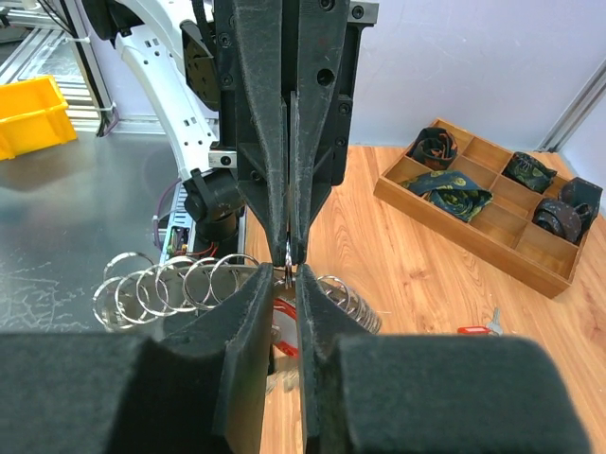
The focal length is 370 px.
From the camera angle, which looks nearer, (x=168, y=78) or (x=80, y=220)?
(x=168, y=78)

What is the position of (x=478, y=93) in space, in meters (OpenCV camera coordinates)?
(0.383, -0.282, 0.784)

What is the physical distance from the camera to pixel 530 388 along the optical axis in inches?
1.20

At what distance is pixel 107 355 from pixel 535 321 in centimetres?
67.7

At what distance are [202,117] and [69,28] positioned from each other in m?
0.360

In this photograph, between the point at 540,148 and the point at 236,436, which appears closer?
the point at 236,436

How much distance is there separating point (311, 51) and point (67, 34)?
687mm

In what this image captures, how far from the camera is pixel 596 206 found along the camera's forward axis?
2.084 feet

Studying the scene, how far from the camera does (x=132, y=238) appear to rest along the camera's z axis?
59.6 centimetres

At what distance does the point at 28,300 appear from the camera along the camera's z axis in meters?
0.515

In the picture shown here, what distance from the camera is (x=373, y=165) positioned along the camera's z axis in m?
0.765

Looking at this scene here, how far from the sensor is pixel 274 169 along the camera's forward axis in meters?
0.153

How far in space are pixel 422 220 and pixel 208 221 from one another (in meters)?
0.382

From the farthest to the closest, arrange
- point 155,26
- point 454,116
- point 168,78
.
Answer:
1. point 454,116
2. point 168,78
3. point 155,26

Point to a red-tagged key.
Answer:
(285,326)

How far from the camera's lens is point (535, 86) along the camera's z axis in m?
0.779

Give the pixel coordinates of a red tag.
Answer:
(478,329)

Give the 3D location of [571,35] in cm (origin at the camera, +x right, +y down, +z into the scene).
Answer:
(51.8, -36.1, 69.7)

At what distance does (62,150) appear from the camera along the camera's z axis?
0.708 meters
